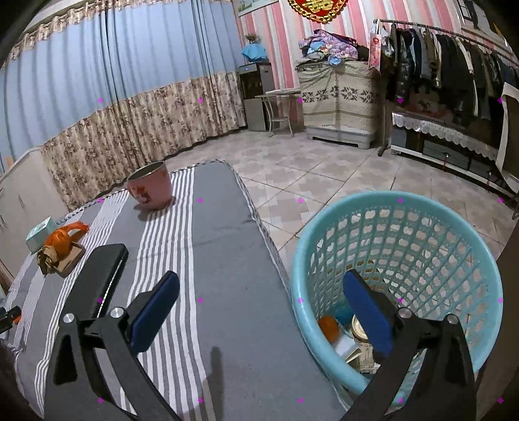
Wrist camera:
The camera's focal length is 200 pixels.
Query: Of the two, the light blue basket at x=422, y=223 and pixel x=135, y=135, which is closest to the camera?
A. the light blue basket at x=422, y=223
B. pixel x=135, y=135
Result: A.
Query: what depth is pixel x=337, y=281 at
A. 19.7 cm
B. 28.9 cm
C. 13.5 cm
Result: B.
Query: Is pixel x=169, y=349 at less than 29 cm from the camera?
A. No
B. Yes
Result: B.
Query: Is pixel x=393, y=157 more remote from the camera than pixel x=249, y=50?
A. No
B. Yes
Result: A.
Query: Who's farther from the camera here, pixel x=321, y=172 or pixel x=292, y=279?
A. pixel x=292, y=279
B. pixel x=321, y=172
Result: B.
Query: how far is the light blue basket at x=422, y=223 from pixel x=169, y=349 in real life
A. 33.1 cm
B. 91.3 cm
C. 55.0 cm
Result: A.
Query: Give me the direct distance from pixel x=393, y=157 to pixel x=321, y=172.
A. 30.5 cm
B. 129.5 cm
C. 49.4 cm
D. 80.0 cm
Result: D.
